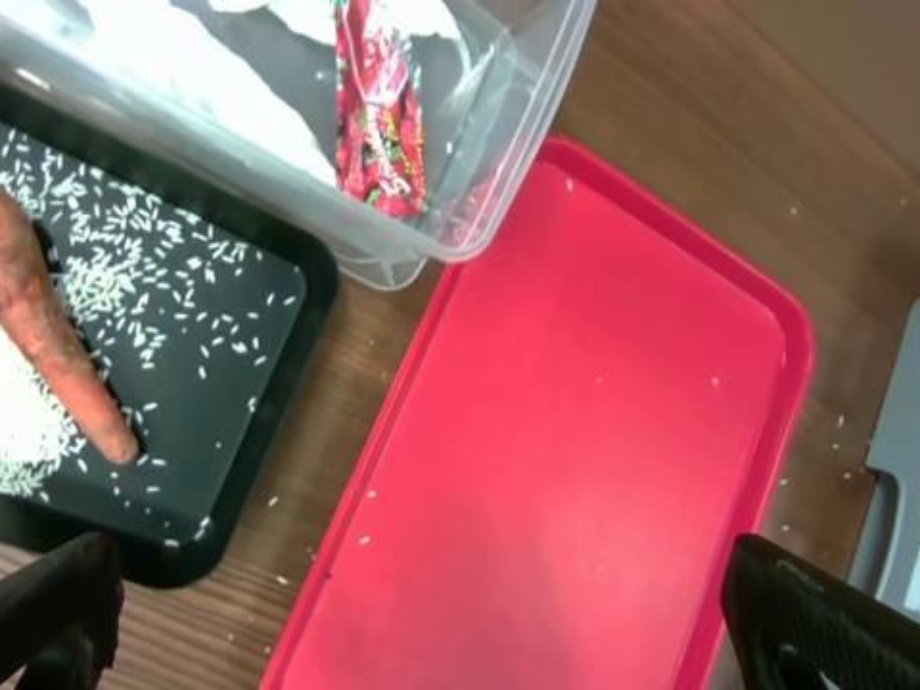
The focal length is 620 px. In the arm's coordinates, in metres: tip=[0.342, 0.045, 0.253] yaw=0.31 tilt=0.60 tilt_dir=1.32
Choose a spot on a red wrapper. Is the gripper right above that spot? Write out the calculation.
Red wrapper: pixel (374, 115)
Where the gripper would land: (265, 428)
Gap right in the picture ≈ 0.057 m
Gap up in the picture ≈ 0.175 m
Picture right, in the arm's axes = (cos(yaw), sin(yaw)) = (cos(0.31), sin(0.31)) = (0.952, 0.305)
Picture up, in the arm's axes = (-sin(yaw), cos(yaw)) = (-0.305, 0.952)
Move = gap right * picture right + gap up * picture up = 0.057 * (0.952, 0.305) + 0.175 * (-0.305, 0.952) = (0.001, 0.184) m
Goal = tip + move = (0.342, 0.045) + (0.001, 0.184) = (0.343, 0.229) m
Distance to move = sqrt(0.001^2 + 0.184^2) = 0.184 m
Lined up (within 0.02 m)? 0.184 >= 0.02, so no
